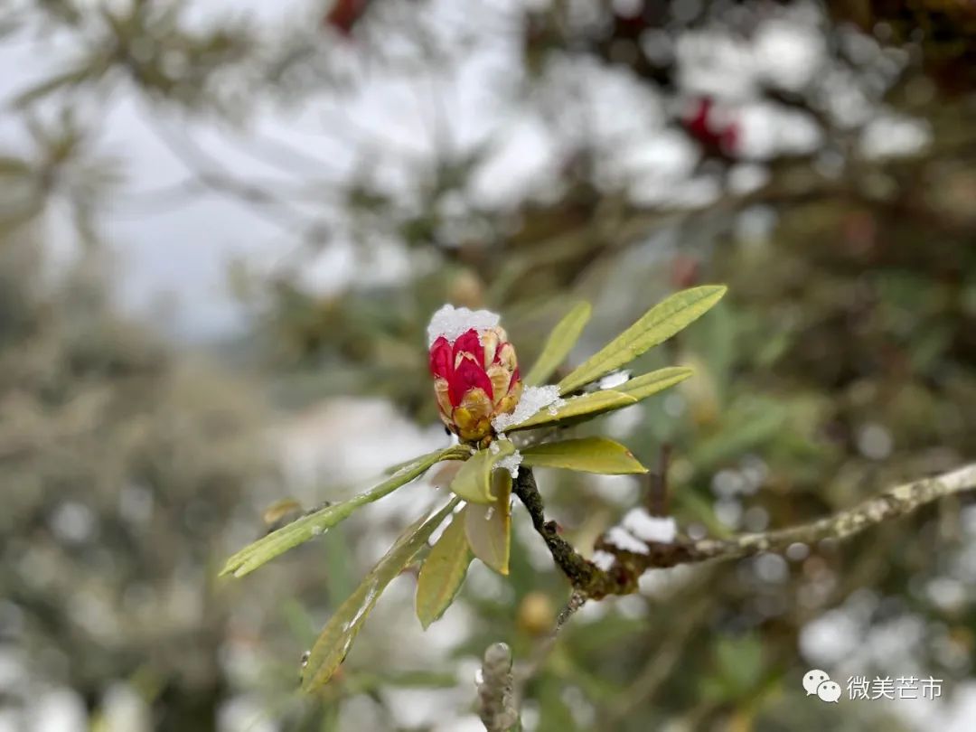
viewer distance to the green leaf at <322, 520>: 0.361 m
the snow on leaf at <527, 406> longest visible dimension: 0.023 m
